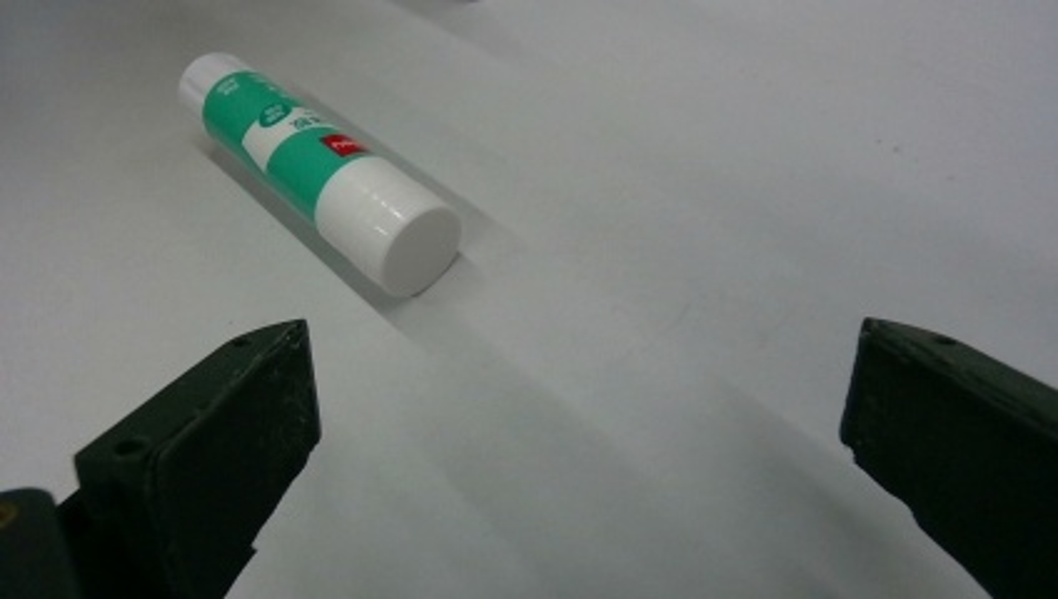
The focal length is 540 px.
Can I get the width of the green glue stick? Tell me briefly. It's about 2.1 cm across.
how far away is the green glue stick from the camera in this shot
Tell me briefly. About 12.3 cm from the camera.
